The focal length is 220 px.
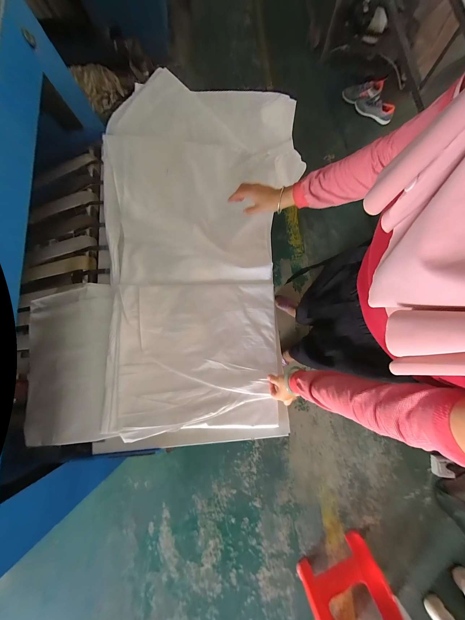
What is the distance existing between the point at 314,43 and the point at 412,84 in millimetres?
771

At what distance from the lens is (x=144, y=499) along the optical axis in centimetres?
115.7

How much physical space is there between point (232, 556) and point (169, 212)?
1.655 meters

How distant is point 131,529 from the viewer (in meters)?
1.131

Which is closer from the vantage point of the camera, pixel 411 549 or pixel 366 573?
pixel 366 573

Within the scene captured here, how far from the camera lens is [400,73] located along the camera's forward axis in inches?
59.20

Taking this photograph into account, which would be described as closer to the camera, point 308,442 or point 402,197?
point 402,197

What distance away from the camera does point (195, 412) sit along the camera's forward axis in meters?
0.597

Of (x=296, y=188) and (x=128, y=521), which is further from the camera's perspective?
(x=128, y=521)

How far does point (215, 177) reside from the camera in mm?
633

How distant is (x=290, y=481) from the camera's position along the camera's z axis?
115.5 cm

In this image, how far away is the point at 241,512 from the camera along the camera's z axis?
1.146 m

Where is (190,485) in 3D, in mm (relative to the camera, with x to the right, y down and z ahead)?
(-227, 957, 1177)

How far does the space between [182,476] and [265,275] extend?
121.2 cm

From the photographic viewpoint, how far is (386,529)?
1106 millimetres

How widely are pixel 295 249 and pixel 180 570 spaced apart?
185.7 cm

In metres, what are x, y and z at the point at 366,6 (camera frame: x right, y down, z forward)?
(0.899, -2.029, 1.445)

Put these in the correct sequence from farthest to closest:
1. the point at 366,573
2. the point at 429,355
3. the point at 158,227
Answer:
the point at 366,573 > the point at 158,227 > the point at 429,355

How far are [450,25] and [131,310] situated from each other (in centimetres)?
264.0

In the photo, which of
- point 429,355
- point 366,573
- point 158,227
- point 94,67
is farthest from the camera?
point 94,67

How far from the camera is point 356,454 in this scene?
118.6cm

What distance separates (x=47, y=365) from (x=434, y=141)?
2.762 ft

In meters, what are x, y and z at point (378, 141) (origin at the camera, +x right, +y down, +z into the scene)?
(0.252, -0.291, 0.373)
